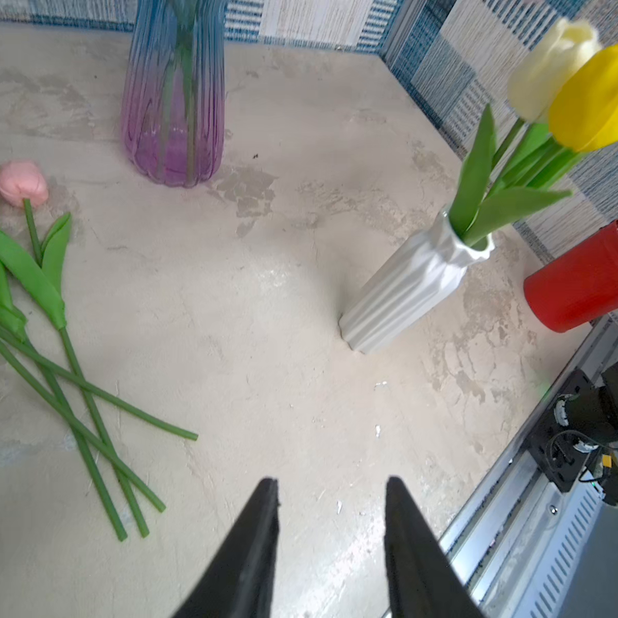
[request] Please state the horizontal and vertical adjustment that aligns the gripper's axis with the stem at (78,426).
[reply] To line the gripper up with the stem at (78,426) in its own frame, it should move 192 mm to the left and 109 mm down.
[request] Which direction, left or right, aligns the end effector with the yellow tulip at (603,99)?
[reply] Right for the yellow tulip at (603,99).
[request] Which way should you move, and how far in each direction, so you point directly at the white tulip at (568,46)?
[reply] Shift it 109 mm to the right and 114 mm up.
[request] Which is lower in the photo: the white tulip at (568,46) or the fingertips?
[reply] The fingertips are lower in the photo.
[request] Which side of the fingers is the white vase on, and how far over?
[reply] Roughly 72 mm to the right.
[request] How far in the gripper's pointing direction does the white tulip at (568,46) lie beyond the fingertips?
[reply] Approximately 131 mm.
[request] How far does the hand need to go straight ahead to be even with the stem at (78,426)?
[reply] Looks like 129 mm.
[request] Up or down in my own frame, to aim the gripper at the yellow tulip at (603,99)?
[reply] In gripper coordinates, pointing straight at the yellow tulip at (603,99) requires the gripper to move up.
